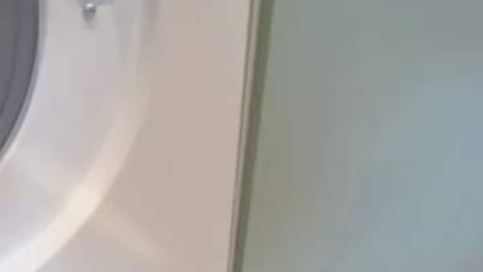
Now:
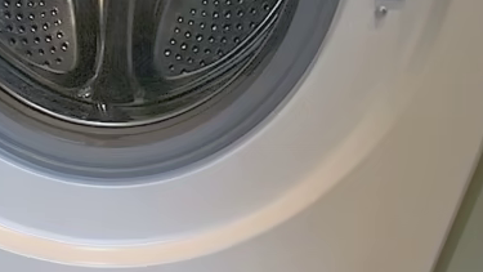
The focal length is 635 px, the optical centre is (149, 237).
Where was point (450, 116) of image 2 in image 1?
[199, 105]
